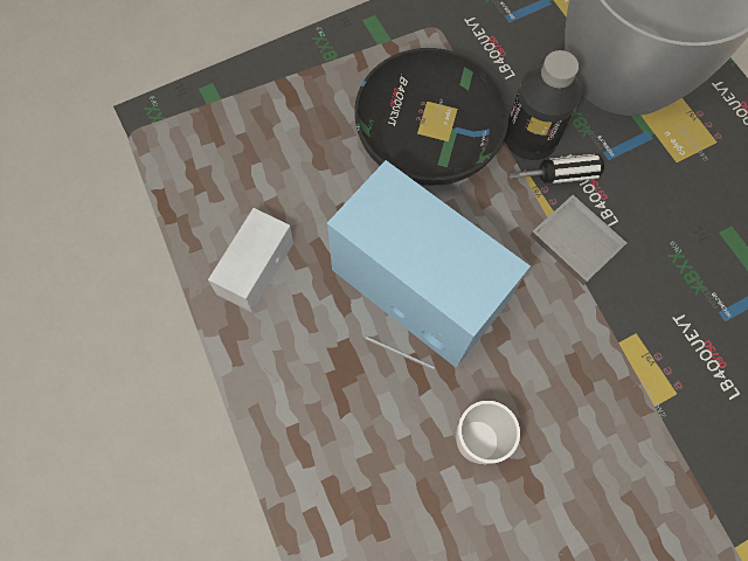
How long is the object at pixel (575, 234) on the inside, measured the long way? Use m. ~0.064 metres
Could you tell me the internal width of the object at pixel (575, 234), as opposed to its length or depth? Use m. ~0.053 metres
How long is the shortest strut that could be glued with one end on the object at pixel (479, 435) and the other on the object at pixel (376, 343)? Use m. ~0.054 metres
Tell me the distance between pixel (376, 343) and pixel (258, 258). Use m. ~0.131 metres
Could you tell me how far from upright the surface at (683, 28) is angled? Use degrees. ~18°
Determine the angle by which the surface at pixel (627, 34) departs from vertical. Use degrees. ~0°
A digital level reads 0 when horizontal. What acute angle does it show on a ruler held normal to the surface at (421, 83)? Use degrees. ~49°
